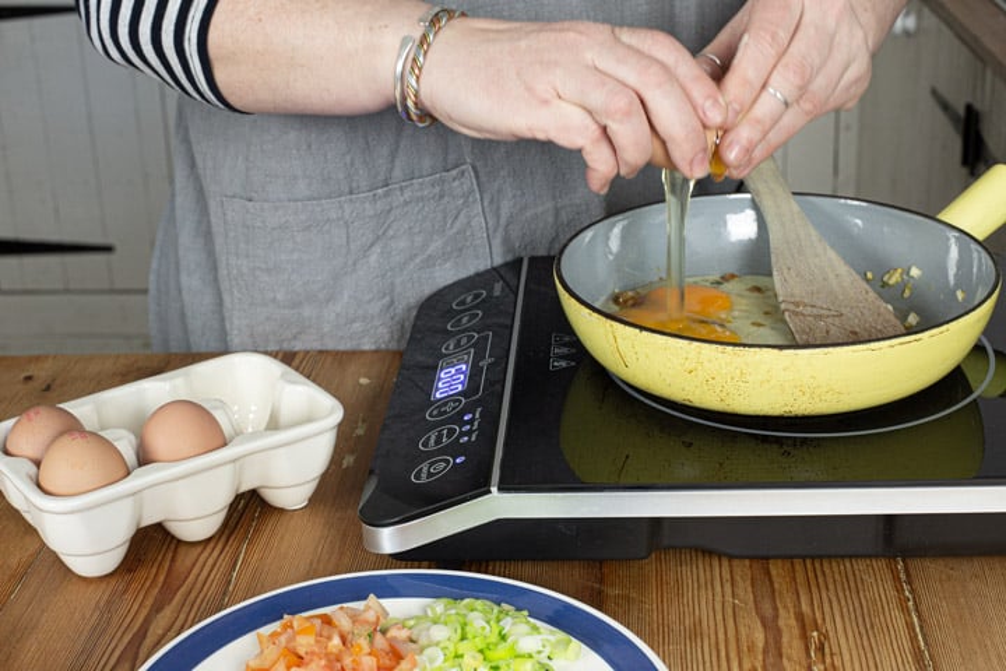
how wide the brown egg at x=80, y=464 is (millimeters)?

43 mm

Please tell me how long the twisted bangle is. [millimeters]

69 mm

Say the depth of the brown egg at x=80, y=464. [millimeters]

974 mm

